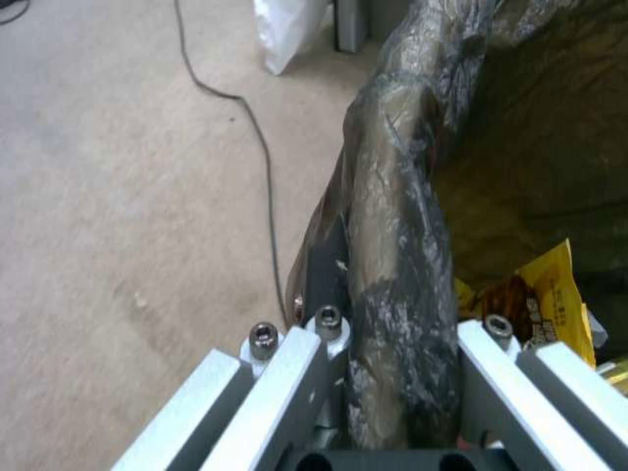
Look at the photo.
Depth to the point at (224, 57), please. A rough figure will do. Say it as you would aloud.
Answer: Thirty-eight inches
So is the point at (117, 337) further from the camera than 44 inches, would you say? (Y/N)
Answer: N
The point at (250, 140) vs the point at (77, 356), which is nearer the lens?
Answer: The point at (77, 356)
Ranking the point at (44, 87) and the point at (236, 343) by distance from the camera, which comes out farther?
Answer: The point at (44, 87)
What is the distance between the point at (44, 87) and the point at (77, 356), measured point to point? A rough figure will do. Say it as you would aloud.
Answer: Thirty inches
